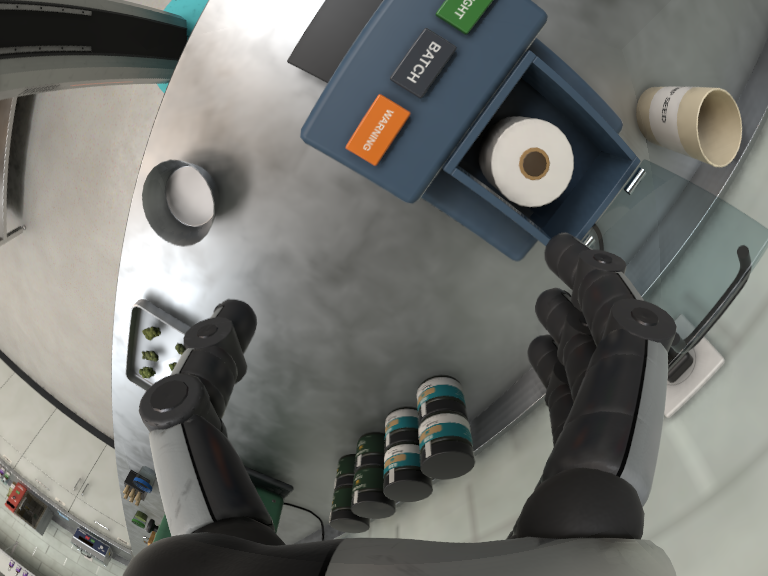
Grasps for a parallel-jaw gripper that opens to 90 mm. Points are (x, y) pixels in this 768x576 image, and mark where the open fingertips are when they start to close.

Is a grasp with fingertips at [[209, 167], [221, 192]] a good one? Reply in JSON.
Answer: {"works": false, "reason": "too_narrow"}

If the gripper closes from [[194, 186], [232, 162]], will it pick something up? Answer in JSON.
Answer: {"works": true}

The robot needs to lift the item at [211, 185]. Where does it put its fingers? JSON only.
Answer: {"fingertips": [[205, 185], [226, 173]]}

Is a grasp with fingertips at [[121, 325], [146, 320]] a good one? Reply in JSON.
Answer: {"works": false, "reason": "slips"}

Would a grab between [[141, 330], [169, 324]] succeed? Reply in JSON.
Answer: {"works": true}

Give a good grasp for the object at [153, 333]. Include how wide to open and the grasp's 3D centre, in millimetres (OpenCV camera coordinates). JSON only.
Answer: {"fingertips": [[146, 318], [163, 338]], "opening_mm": 42, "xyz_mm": [-356, 63, 466]}

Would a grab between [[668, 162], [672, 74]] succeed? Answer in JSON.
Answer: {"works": false, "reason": "slips"}

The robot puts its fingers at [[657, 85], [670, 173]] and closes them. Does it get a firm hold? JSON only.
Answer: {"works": false, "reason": "slips"}

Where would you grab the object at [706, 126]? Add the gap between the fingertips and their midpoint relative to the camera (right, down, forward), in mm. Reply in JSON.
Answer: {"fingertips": [[697, 165], [701, 82]], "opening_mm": 90, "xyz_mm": [323, -167, 227]}

